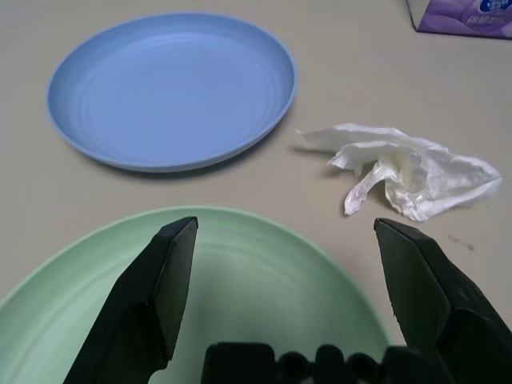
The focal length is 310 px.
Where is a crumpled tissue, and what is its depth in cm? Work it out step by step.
Position in the image: (416, 173)
Edge pixels: (395, 209), (402, 132)
Span in pixels = √((402 - 395)² + (209 - 132)²) = 77 px
Real span ≈ 5.0 cm
Depth = focal length · real span / span in pixels = 310 · 5.0 / 77 = 20.1 cm
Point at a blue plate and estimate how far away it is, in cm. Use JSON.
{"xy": [173, 92], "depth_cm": 26.4}
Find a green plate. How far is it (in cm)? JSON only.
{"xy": [240, 288], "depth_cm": 17.4}
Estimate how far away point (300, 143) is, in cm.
23.9
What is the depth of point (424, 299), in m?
0.08
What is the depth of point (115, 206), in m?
0.20
